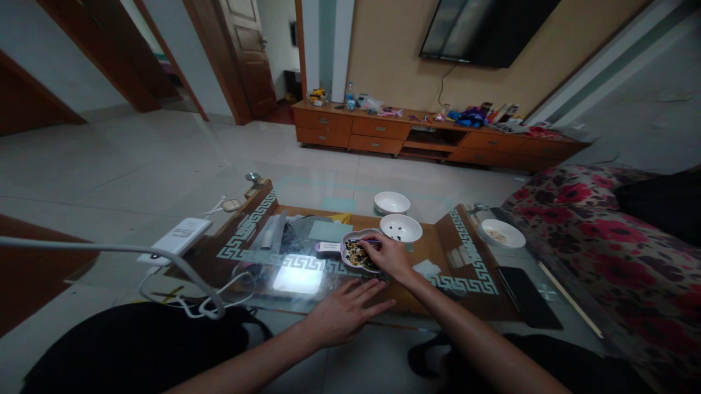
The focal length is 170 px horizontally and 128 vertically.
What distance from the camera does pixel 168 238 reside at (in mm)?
415

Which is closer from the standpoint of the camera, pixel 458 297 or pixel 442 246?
pixel 458 297

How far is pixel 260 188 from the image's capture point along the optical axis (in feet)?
2.413

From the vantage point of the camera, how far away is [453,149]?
1763 millimetres

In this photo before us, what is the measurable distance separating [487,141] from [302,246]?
6.462 ft

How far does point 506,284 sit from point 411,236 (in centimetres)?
26.5

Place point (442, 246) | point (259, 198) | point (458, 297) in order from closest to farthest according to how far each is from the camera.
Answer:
point (458, 297) < point (259, 198) < point (442, 246)

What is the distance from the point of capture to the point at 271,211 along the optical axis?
37.11 inches

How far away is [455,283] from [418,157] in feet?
5.513

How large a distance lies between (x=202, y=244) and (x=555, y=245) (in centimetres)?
157.7

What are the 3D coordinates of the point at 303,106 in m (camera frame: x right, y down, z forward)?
(-0.389, -1.070, 1.505)

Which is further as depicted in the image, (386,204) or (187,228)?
(386,204)

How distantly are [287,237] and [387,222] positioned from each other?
0.442 metres

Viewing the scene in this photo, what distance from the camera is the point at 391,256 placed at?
1.189 ft

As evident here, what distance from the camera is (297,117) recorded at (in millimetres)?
1555

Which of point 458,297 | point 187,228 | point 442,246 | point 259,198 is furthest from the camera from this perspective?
point 442,246

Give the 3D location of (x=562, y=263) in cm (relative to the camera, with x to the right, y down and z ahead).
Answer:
(107.5, 43.8, 85.3)

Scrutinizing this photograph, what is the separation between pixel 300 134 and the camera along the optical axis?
1.679 m

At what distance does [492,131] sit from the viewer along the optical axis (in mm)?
1499

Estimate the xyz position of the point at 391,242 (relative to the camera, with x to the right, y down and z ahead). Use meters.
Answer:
(0.096, 0.131, 0.372)

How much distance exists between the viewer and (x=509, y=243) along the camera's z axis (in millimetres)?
515

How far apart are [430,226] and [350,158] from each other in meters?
1.326

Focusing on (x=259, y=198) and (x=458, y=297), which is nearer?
(x=458, y=297)
